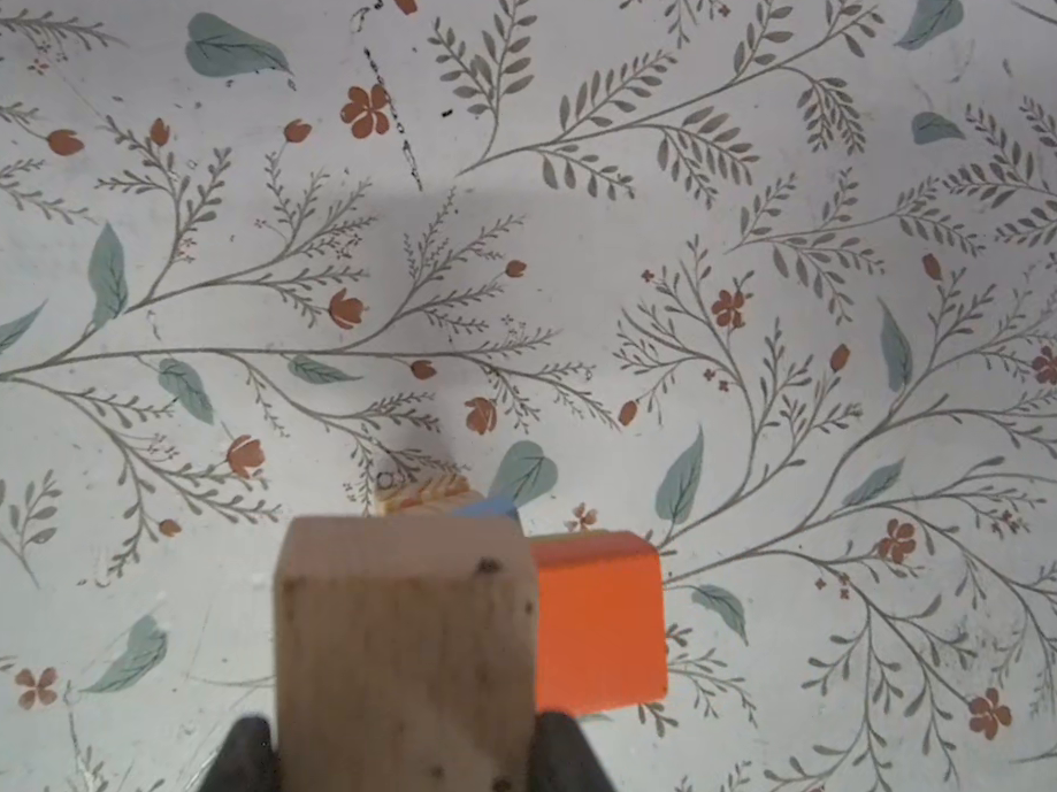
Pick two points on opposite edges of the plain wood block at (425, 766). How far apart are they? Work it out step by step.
Real size ≈ 2.8 cm
Edge pixels: (281, 766), (526, 766)
Apparent size = 526 - 281 = 245 px
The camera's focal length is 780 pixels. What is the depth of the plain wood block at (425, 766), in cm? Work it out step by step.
Distance from the camera = focal length × real size / apparent size = 780 × 2.8 / 245 = 8.9 cm
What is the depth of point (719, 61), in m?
0.28
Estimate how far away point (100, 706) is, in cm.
23.8
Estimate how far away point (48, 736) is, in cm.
23.5
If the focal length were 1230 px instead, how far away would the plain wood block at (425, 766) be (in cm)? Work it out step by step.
Distance from the camera = focal length × real size / apparent size = 1230 × 2.8 / 245 = 14.1 cm
